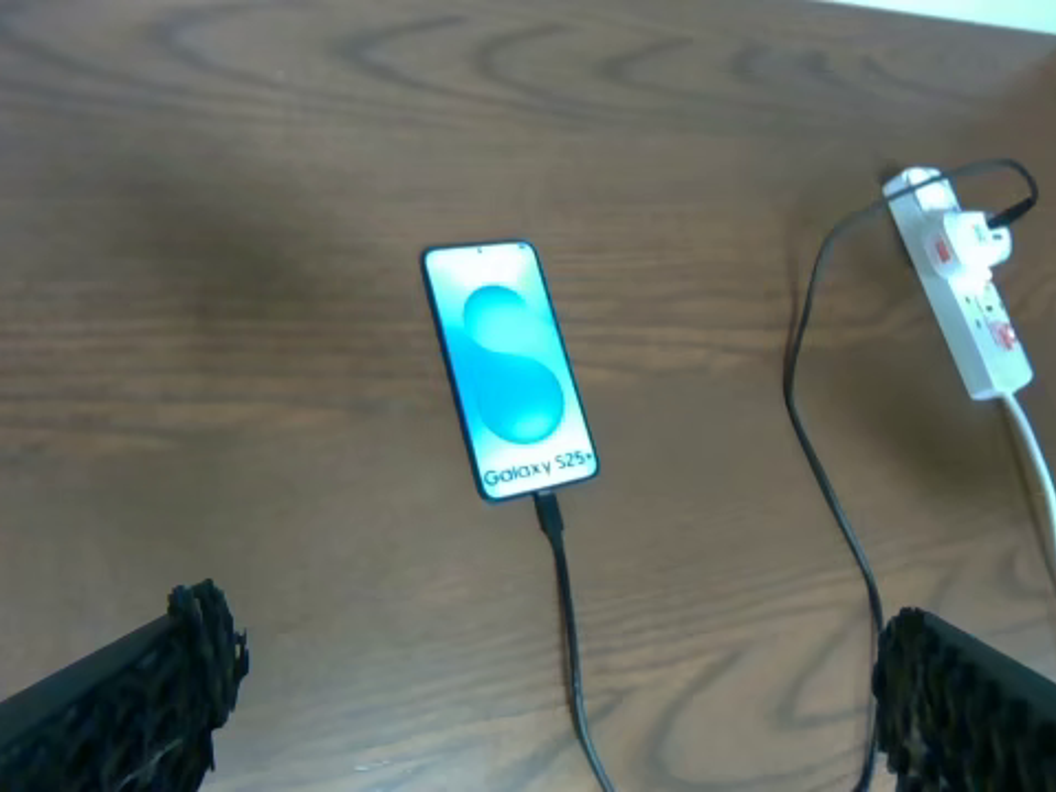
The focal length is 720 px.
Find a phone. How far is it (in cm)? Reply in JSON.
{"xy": [524, 427], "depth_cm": 41.6}
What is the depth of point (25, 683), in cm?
30.3
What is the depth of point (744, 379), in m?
0.501
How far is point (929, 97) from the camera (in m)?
0.704
